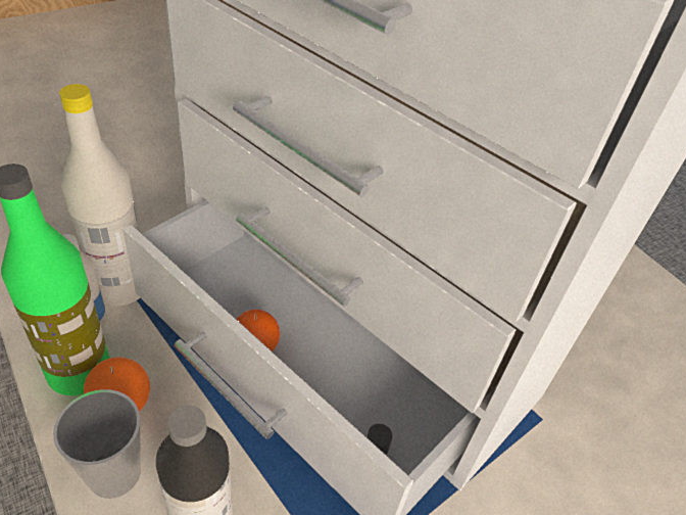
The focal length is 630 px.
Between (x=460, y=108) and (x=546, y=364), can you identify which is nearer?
(x=460, y=108)

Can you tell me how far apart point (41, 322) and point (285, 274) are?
336 mm

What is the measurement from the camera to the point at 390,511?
1.971 feet

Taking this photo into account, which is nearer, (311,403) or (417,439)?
(311,403)

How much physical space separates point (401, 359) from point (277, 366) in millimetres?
211

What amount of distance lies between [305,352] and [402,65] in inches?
17.06

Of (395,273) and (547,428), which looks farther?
(547,428)

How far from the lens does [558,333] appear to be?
1.865ft

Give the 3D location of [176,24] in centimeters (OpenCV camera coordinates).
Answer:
(-16.8, -23.4, 62.8)

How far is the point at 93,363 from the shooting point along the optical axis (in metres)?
0.716

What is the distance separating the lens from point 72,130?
2.167 ft

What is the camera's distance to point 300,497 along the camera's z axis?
67.9cm

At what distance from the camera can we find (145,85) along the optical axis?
1209mm

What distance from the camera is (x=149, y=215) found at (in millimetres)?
960

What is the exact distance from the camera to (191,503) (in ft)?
1.785

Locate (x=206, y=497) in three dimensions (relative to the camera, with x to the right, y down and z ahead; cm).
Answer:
(-11.8, 20.8, 54.4)

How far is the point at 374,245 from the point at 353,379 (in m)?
0.250
